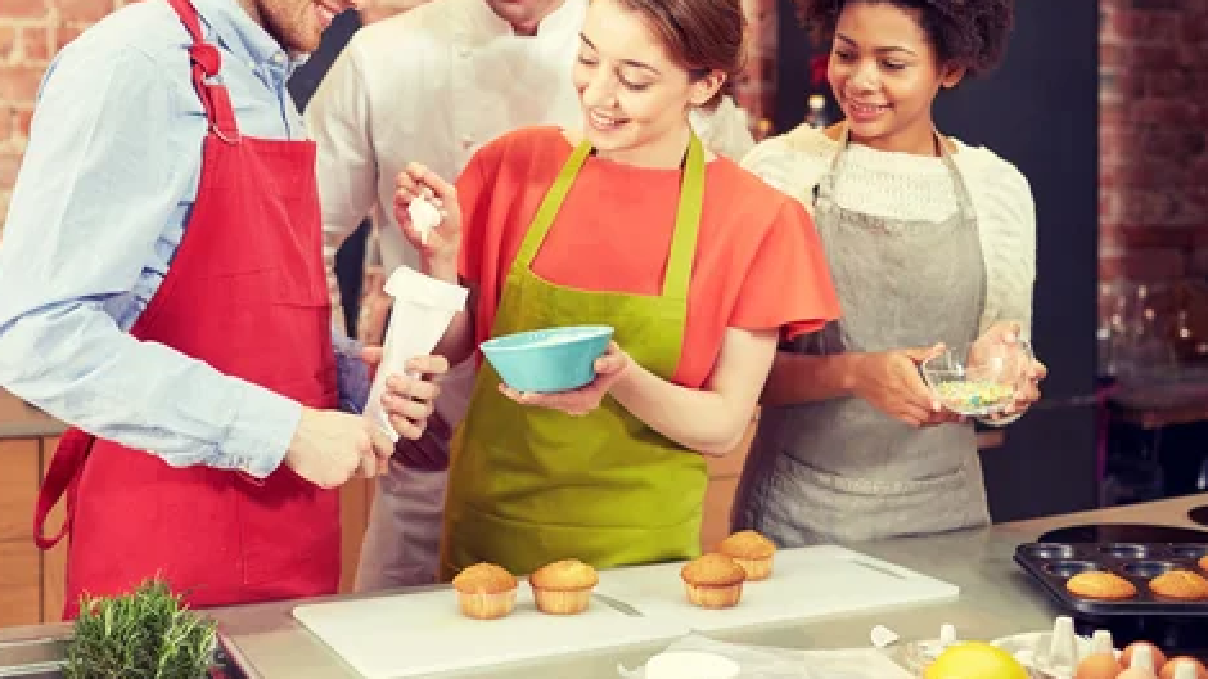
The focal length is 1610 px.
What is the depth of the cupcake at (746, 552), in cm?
169.3
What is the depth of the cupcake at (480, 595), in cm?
154.4
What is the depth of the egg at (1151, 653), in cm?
127.8
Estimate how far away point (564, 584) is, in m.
1.55
